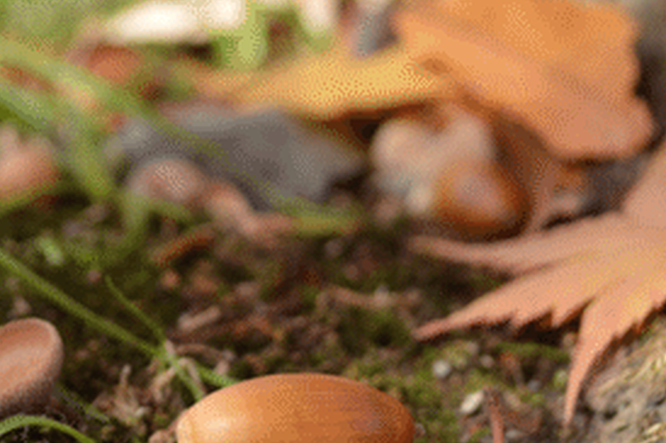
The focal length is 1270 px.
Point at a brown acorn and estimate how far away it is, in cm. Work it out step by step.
Pixel: (297, 429)
Edges: (176, 429), (414, 432)
Size in pixels = √((414 - 176)² + (432 - 429)²) = 238 px
Actual size ≈ 2.2 cm
Depth = focal length · actual size / size in pixels = 1270 · 2.2 / 238 = 11.7 cm
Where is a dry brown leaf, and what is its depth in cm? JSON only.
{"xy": [630, 251], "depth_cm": 13.8}
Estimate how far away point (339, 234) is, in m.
0.169
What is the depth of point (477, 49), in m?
0.168
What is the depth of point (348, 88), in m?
0.185
